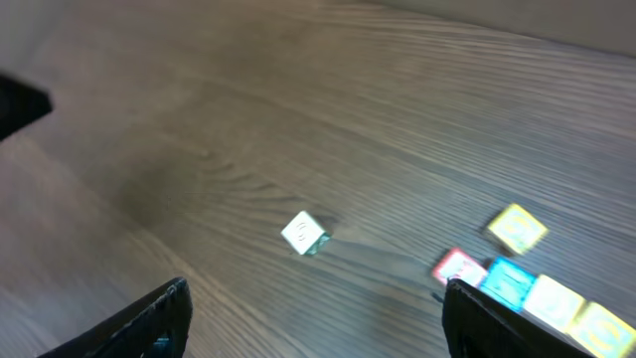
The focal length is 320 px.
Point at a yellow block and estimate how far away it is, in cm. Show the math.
Location: (515, 228)
Endpoints: (504, 244), (530, 213)
Span in the image = √((530 - 504)² + (244 - 213)²) = 40 px
Real span ≈ 3.1 cm
Distance = focal length × real span / span in the image = 320 × 3.1 / 40 = 24.8 cm
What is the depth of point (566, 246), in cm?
26.2
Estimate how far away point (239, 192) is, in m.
0.366
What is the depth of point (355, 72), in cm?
37.1
